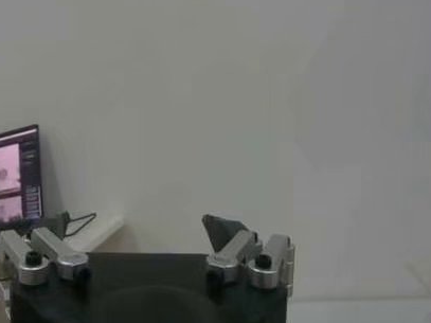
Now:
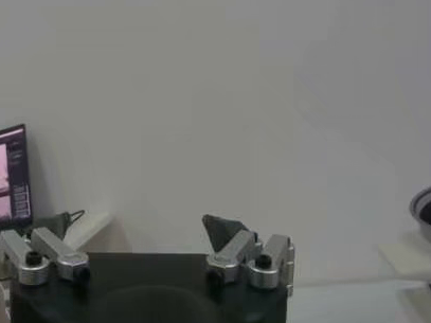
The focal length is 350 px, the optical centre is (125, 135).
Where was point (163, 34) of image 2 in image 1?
[181, 36]
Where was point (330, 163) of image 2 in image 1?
[352, 173]
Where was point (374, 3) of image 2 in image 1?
[402, 8]
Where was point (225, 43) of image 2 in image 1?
[244, 47]
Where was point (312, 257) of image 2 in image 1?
[331, 270]
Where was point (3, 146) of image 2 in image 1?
[16, 146]
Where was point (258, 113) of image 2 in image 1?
[277, 119]
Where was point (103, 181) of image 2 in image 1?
[115, 184]
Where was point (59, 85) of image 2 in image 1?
[74, 86]
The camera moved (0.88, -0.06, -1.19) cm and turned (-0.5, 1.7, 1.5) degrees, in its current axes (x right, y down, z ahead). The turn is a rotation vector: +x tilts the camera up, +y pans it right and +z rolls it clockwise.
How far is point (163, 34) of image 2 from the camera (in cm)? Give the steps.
Match in image 1: (181, 36)
Lens distortion: small
Without the rotation = (181, 36) rotated by (0.5, -1.7, -1.5) degrees = (168, 32)
Parallax in x = 168 − 163 = 5 px, too small to triangulate
Depth by eye ≈ 76.0 cm
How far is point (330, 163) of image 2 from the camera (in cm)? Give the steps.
Match in image 1: (352, 173)
Lens distortion: small
Without the rotation = (352, 173) rotated by (0.5, -1.7, -1.5) degrees = (338, 164)
Parallax in x = 338 − 330 = 8 px, too small to triangulate
Depth by eye ≈ 65.3 cm
